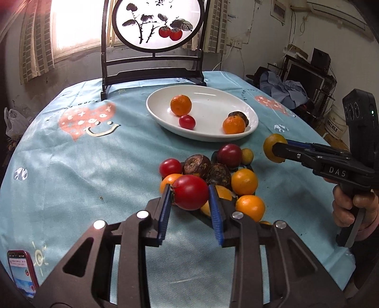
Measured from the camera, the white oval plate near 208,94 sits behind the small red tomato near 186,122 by 15cm.
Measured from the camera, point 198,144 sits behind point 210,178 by 7cm.
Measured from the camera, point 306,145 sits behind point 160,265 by 4cm.
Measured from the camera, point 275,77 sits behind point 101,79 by 50cm.
